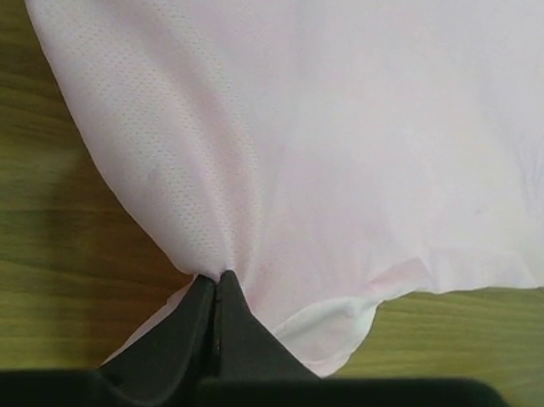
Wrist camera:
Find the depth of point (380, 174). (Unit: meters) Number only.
0.247

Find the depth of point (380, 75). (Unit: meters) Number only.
0.229

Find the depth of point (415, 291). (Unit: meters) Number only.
0.322

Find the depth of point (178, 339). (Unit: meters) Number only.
0.092

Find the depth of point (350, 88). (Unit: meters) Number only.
0.222

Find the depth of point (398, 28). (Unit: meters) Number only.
0.225

